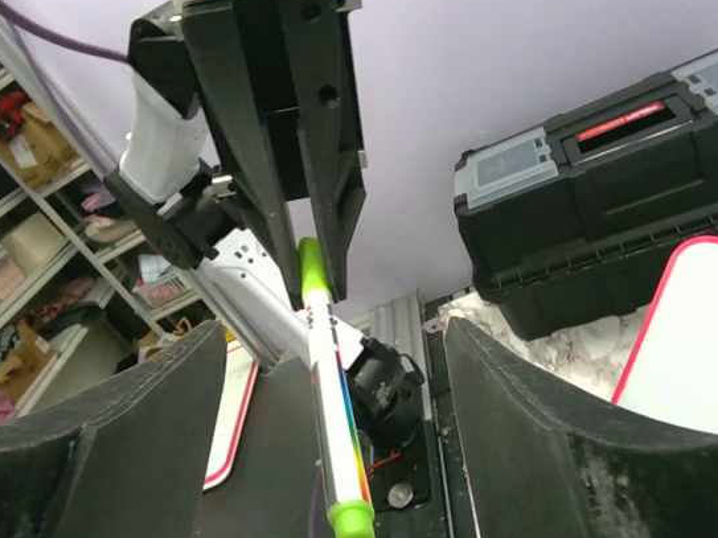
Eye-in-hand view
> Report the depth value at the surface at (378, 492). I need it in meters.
0.609 meters.
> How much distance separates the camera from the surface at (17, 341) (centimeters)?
213.4 centimeters.
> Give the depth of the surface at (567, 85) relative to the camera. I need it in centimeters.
70.0 centimeters.
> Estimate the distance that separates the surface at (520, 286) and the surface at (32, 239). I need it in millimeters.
2505 millimeters.
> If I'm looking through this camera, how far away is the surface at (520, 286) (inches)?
23.8 inches.
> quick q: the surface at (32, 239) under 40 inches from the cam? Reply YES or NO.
NO.
